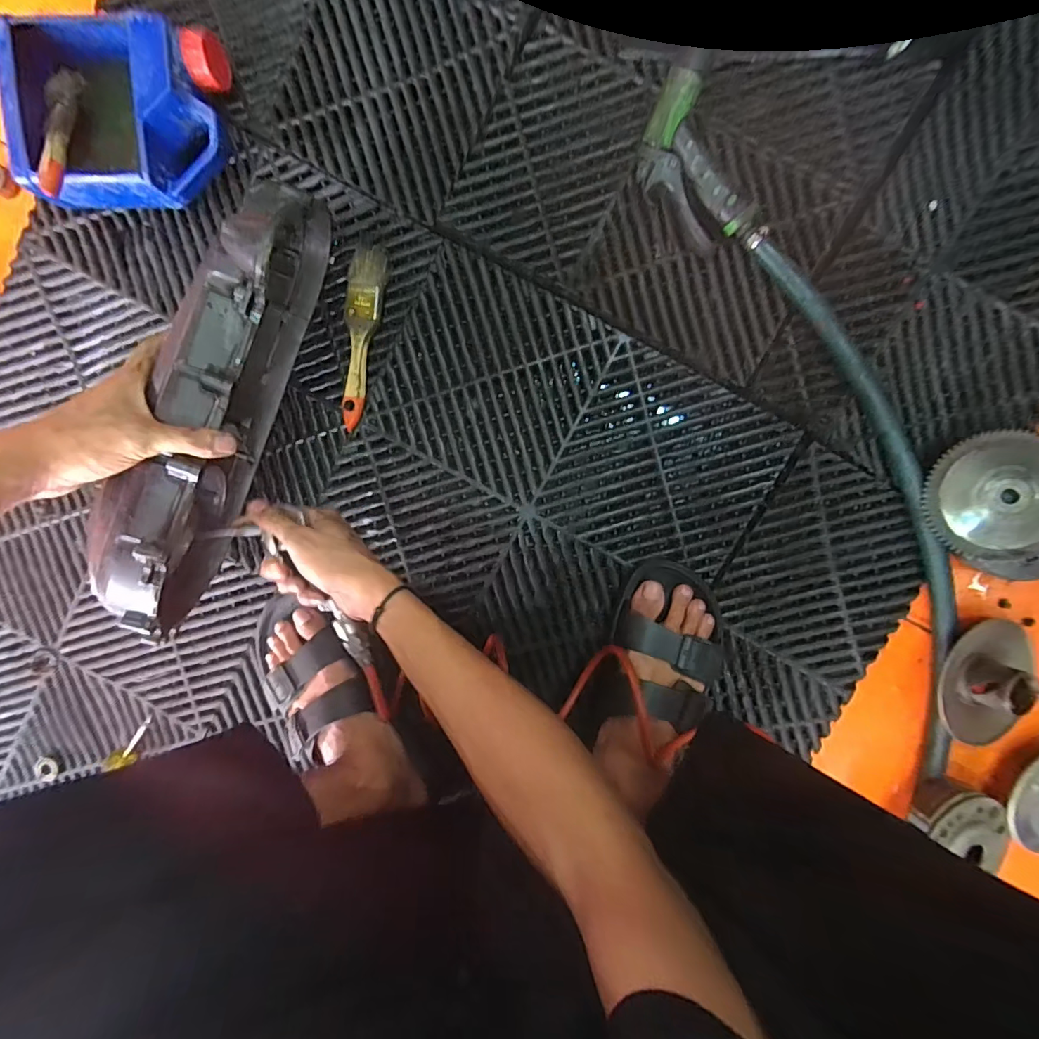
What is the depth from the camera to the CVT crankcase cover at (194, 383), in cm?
43.7
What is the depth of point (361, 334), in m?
0.491
